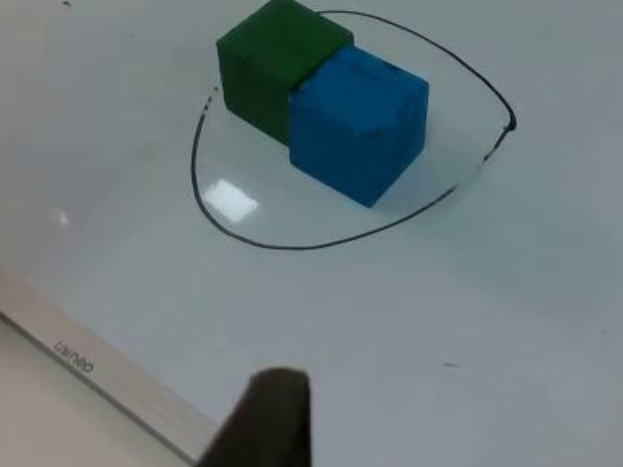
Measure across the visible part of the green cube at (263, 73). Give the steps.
Real span ≈ 6.6 cm
Edge pixels: (237, 115), (306, 8)
Apparent span = √((306 - 237)² + (115 - 8)²) = 127 px
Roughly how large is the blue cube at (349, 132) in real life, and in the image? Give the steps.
Real span ≈ 6.6 cm
Edge pixels: (323, 180), (388, 64)
Apparent span = √((388 - 323)² + (180 - 64)²) = 133 px
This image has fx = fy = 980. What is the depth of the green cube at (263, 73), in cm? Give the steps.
Distance = focal length · real span / apparent span = 980 · 6.6 / 127 = 50.9 cm
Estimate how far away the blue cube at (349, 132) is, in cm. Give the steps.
Distance = focal length · real span / apparent span = 980 · 6.6 / 133 = 48.6 cm
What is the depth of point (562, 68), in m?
0.557
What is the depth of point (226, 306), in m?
0.443
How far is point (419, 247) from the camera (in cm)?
46.8
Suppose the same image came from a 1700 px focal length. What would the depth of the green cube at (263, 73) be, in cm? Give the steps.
Distance = focal length · real span / apparent span = 1700 · 6.6 / 127 = 88.3 cm
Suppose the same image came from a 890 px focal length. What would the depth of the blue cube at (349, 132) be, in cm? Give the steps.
Distance = focal length · real span / apparent span = 890 · 6.6 / 133 = 44.2 cm
